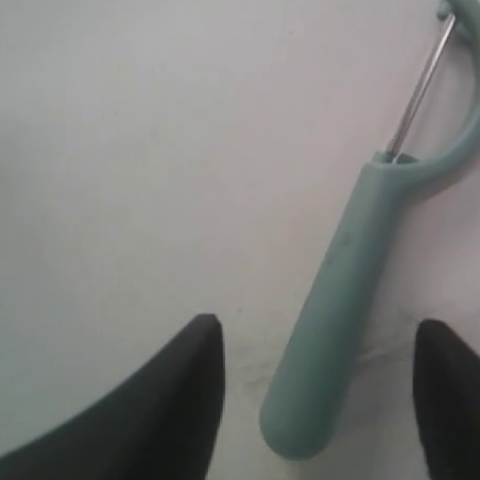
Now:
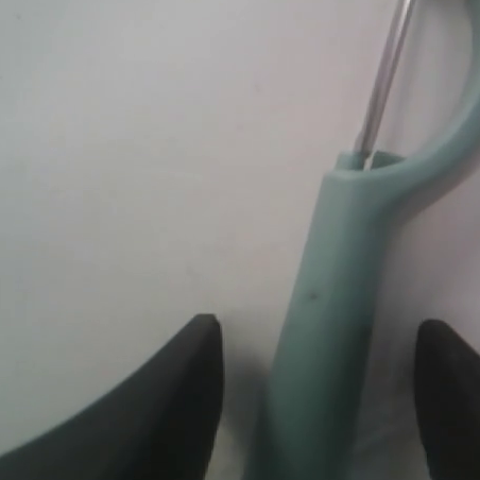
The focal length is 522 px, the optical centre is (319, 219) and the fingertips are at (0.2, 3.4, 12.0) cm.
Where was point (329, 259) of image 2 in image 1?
[361, 219]
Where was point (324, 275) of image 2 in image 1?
[356, 229]
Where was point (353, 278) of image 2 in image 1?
[375, 234]
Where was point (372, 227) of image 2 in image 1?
[392, 202]
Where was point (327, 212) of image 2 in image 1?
[363, 188]
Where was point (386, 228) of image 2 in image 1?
[401, 205]
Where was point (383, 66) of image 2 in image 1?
[414, 96]
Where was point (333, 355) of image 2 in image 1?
[356, 283]
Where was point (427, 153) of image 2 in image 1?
[437, 157]
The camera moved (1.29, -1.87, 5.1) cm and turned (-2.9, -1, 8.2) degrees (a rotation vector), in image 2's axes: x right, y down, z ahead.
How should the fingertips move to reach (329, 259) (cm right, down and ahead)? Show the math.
Match in image 1: (361, 219)
Lens distortion: small
Corrected for the turn = (361, 219) rotated by (2.9, 1, -8.2) degrees = (368, 186)
Disparity in y = 186 - 259 = -73 px
Pixels from centre = 186 - 219 = -33 px
Depth = (focal length × move down - pixels from centre × move ahead) / disparity = (522 × (-1.87) - (-33) × 5.1) / (-73) = (-976.14 - (-168.3)) / (-73) = -807.84 / (-73) = 11.1 cm
Right of the camera = (x - centre x) × depth / focal length = (329 - 319) × 11.1 / 522 = 0.2 cm
Down from the camera = (y - centre y) × depth / focal length = (259 - 219) × 11.1 / 522 = 0.9 cm
From the fingertips = (right, down, depth) - fingertips = (0.2, 0.9, 11.1) - (0.2, 3.4, 12.0) = (0.0, -2.5, -0.9) cm
If I closed now, would that point be between the fingertips? no
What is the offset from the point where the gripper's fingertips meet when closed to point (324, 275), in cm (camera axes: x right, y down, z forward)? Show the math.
Match in image 1: (356, 229)
Lens distortion: small
Corrected for the turn = (356, 229) rotated by (2.9, 1, -8.2) degrees = (364, 197)
Disparity in y = 197 - 275 = -78 px
Pixels from centre = 197 - 219 = -22 px
Depth = (focal length × move down - pixels from centre × move ahead) / disparity = (522 × (-1.87) - (-22) × 5.1) / (-78) = (-976.14 - (-112.2)) / (-78) = -863.94 / (-78) = 11.1 cm
Right of the camera = (x - centre x) × depth / focal length = (324 - 319) × 11.1 / 522 = 0.1 cm
Down from the camera = (y - centre y) × depth / focal length = (275 - 219) × 11.1 / 522 = 1.2 cm
From the fingertips = (right, down, depth) - fingertips = (0.1, 1.2, 11.1) - (0.2, 3.4, 12.0) = (-0.1, -2.2, -0.9) cm
If I closed now, would that point be between the fingertips? no
